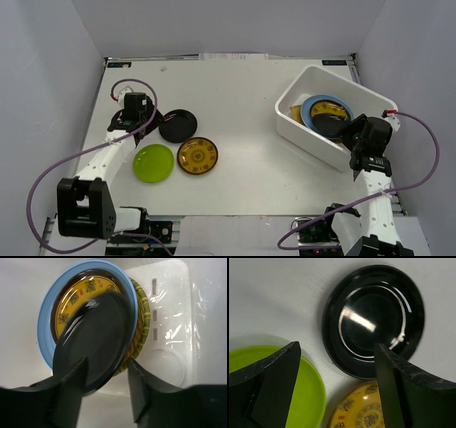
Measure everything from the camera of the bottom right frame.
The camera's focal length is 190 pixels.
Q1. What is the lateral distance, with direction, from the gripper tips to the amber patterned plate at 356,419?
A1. 2.6 cm to the right.

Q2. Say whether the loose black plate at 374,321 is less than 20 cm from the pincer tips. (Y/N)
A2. Y.

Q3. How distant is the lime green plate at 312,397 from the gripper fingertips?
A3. 12.5 cm.

